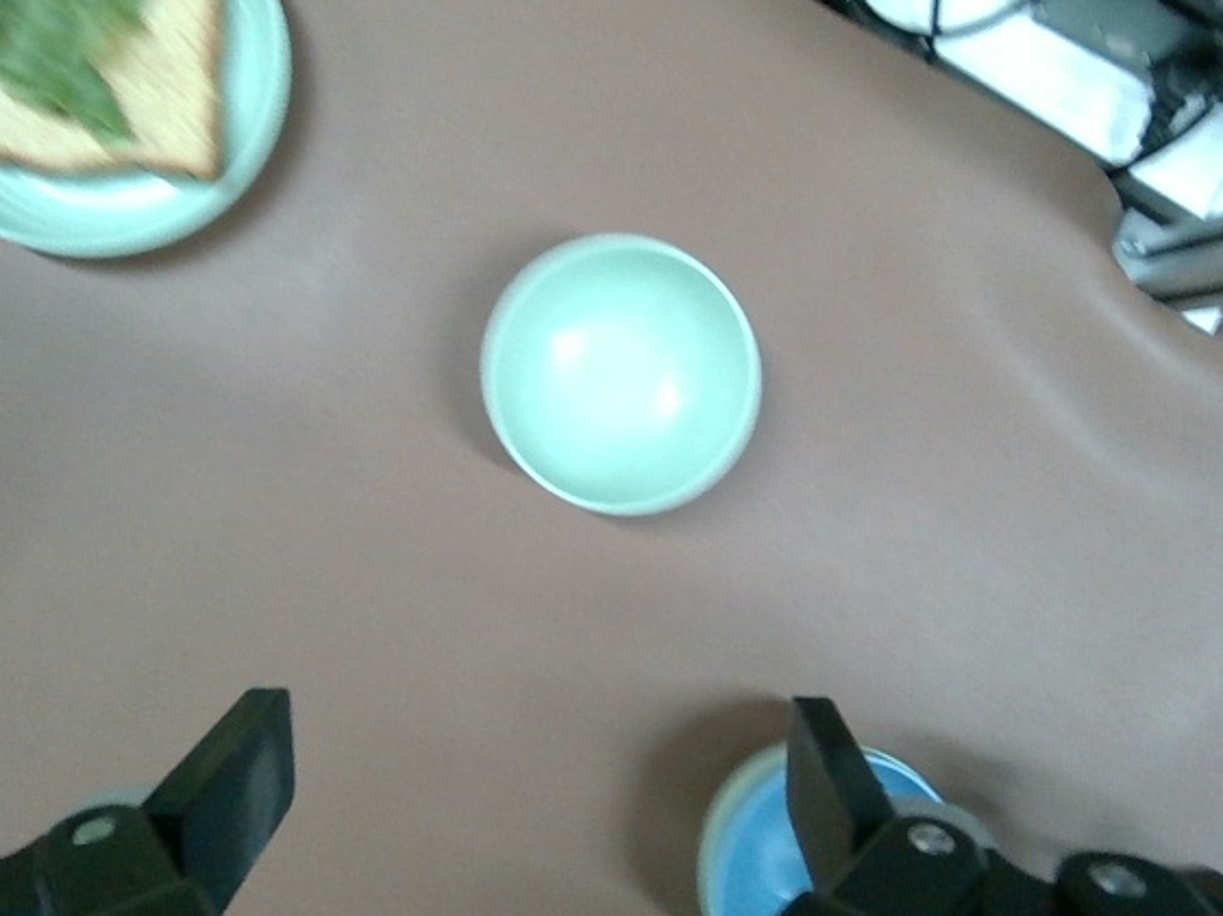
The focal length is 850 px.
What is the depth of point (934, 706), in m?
0.484
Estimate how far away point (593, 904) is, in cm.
46.5
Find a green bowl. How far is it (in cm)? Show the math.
Position in the image: (619, 349)
Opposite edges: (482, 375), (760, 375)
Size in pixels = 760 − 482 = 278 px
Actual size ≈ 13.6 cm
Depth = focal length × actual size / size in pixels = 850 × 13.6 / 278 = 41.6 cm
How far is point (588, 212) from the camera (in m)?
0.467
